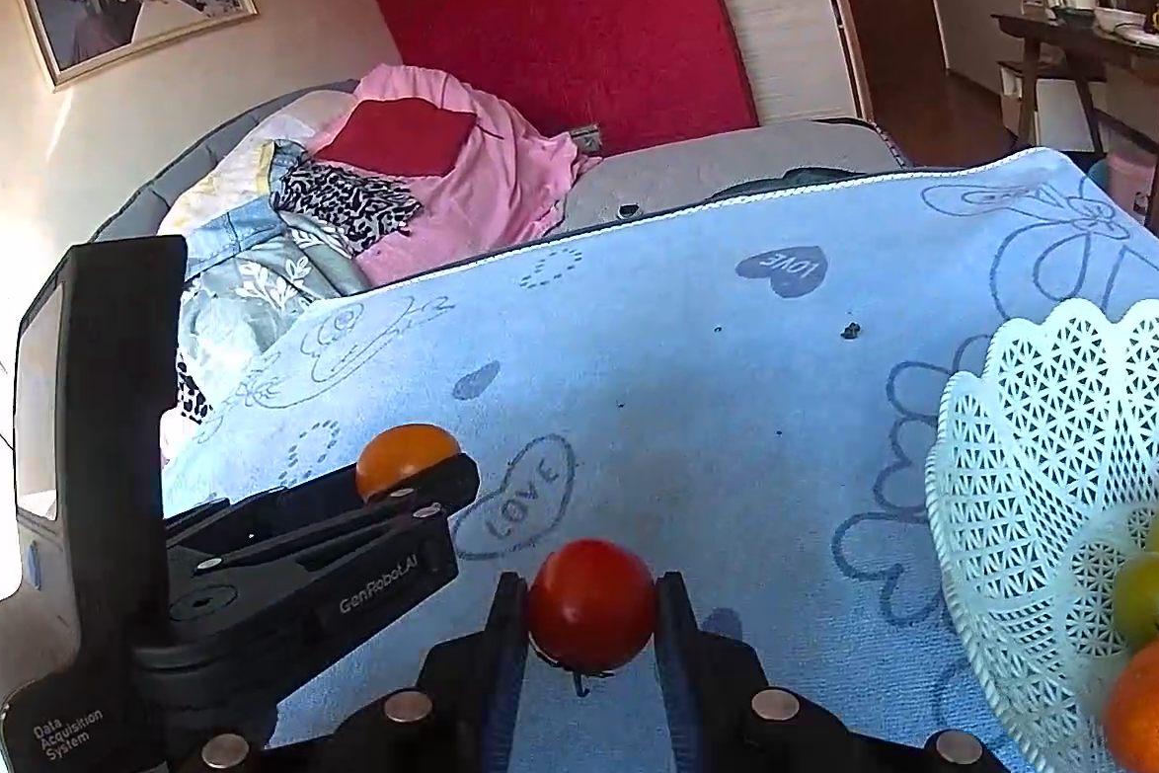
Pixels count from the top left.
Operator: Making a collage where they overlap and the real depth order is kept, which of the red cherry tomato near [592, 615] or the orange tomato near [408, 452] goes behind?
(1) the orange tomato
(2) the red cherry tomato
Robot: 1
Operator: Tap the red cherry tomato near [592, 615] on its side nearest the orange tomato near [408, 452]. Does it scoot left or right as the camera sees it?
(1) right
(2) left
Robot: 1
